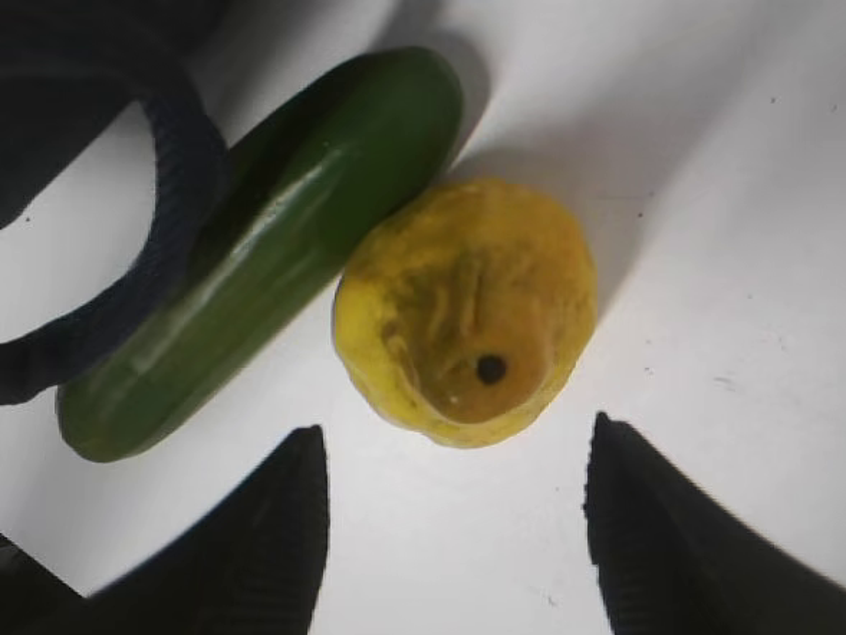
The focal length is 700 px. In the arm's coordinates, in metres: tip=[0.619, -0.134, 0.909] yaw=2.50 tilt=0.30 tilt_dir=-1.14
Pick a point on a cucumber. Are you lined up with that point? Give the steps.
Cucumber: pixel (265, 244)
Spot straight below the gripper: (494, 390)
Offset right in the image ≈ -0.070 m
Offset up in the image ≈ 0.024 m
Image right, in the arm's axes = (cos(yaw), sin(yaw)) = (cos(2.50), sin(2.50)) = (-0.801, 0.598)
Image up, in the arm's axes = (-sin(yaw), cos(yaw)) = (-0.598, -0.801)
Move = offset right × image right + offset up × image up = -0.070 × (-0.801, 0.598) + 0.024 × (-0.598, -0.801) = (0.042, -0.061) m
New position = tip + move = (0.619, -0.134) + (0.042, -0.061) = (0.661, -0.195) m
Length of the move = √(0.042² + (-0.061)²) = 0.074 m
Lined up (within 0.02 m)? 0.074 ≥ 0.02, so no
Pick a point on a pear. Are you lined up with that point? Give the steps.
Pear: pixel (468, 308)
Spot straight below the gripper: (494, 390)
Offset right in the image ≈ -0.008 m
Offset up in the image ≈ 0.016 m
Image right, in the arm's axes = (cos(yaw), sin(yaw)) = (cos(2.50), sin(2.50)) = (-0.801, 0.598)
Image up, in the arm's axes = (-sin(yaw), cos(yaw)) = (-0.598, -0.801)
Move = offset right × image right + offset up × image up = -0.008 × (-0.801, 0.598) + 0.016 × (-0.598, -0.801) = (-0.003, -0.018) m
New position = tip + move = (0.619, -0.134) + (-0.003, -0.018) = (0.616, -0.152) m
Length of the move = √((-0.003)² + (-0.018)²) = 0.018 m
Lined up (within 0.02 m)? 0.018 < 0.02, so yes
